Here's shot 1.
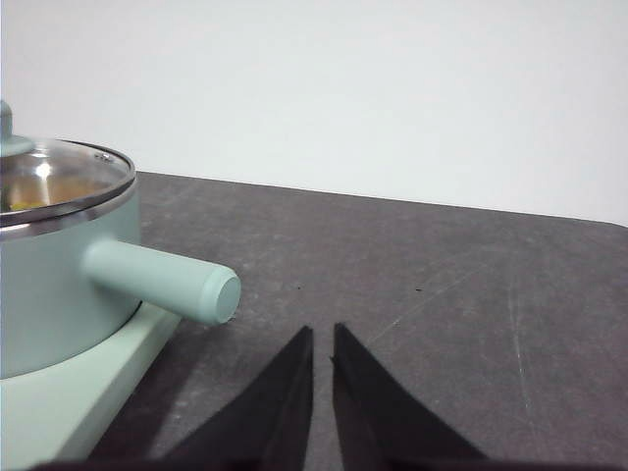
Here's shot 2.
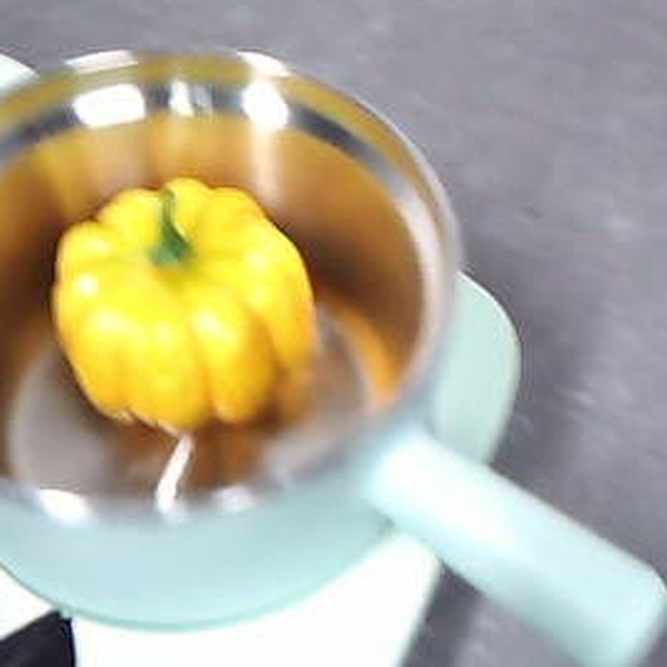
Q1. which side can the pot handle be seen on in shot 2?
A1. Right

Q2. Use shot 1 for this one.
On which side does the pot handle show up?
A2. Left

